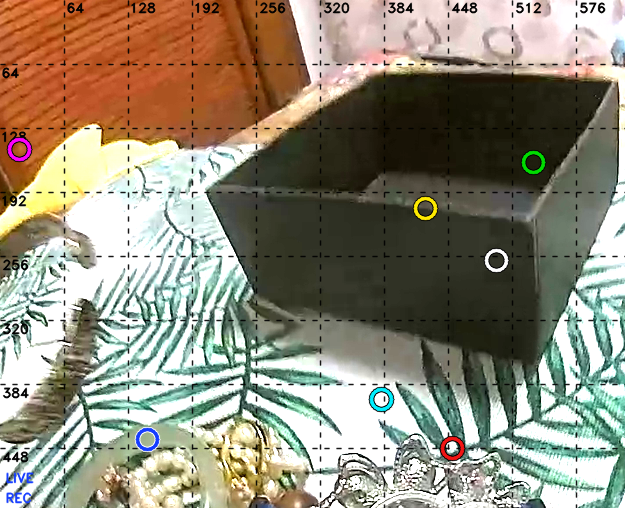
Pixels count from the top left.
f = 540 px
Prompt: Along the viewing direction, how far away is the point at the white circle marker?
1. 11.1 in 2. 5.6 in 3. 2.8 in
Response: 2.

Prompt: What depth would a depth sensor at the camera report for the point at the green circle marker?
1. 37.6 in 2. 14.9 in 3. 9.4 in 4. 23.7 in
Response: 3.

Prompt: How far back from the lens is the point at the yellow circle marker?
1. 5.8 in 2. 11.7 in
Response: 1.

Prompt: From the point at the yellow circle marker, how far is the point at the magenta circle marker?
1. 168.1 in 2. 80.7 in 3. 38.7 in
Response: 3.

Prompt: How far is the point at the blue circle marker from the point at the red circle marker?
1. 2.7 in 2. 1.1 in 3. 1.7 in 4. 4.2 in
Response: 4.

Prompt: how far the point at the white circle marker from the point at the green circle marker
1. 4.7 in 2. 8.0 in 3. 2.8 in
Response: 1.

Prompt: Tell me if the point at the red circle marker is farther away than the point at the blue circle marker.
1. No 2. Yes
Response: 1.

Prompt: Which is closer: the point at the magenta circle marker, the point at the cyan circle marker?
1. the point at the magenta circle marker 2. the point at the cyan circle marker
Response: 2.

